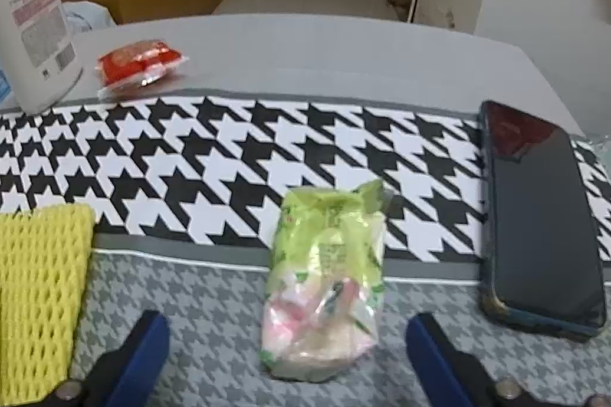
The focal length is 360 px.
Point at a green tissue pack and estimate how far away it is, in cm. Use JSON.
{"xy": [328, 278], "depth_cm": 12.5}
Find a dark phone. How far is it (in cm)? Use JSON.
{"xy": [540, 225], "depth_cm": 15.7}
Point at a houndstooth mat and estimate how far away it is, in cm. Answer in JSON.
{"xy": [227, 160], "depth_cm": 20.2}
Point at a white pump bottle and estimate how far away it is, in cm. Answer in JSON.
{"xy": [24, 13], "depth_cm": 18.5}
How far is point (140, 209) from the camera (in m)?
0.182
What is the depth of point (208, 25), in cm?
31.8
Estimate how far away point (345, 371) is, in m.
0.133
